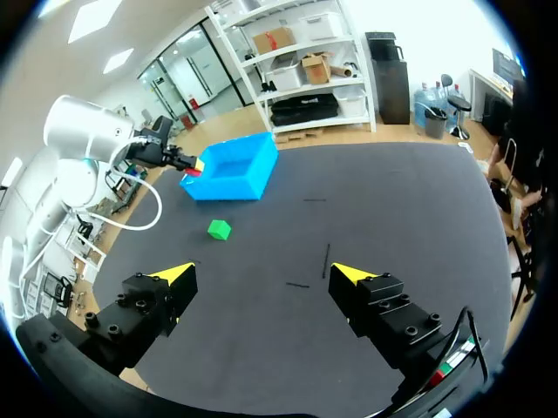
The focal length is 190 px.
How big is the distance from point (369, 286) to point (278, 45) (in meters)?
1.809

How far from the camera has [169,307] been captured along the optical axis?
0.229 feet

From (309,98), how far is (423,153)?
1738 millimetres

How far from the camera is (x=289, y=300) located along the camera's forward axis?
24.3 cm

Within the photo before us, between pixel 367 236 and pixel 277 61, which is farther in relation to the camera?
pixel 277 61

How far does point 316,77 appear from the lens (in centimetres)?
127.4

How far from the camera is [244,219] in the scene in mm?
387

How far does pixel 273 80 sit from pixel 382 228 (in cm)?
167.6

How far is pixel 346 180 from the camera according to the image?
13.68 inches

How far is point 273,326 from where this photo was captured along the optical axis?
0.734 feet

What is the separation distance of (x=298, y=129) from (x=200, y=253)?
1.791 meters

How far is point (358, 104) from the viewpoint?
1.387 metres

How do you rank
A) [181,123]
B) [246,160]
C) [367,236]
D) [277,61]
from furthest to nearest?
1. [181,123]
2. [277,61]
3. [246,160]
4. [367,236]

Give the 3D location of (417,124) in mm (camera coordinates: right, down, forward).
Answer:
(1539, -817, 1330)

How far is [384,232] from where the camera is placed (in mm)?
248

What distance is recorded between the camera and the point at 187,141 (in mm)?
3452

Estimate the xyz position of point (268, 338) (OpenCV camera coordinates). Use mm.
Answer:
(0, 193, 212)

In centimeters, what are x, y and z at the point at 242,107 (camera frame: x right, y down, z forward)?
(-55.4, -200.7, 347.9)

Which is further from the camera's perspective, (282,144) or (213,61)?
(213,61)

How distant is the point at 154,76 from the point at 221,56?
208.5 centimetres

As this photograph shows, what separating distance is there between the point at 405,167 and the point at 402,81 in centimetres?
160.3

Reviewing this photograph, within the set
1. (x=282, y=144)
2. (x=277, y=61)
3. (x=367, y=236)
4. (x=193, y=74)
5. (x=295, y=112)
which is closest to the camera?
(x=367, y=236)

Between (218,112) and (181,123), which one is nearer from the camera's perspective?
(218,112)
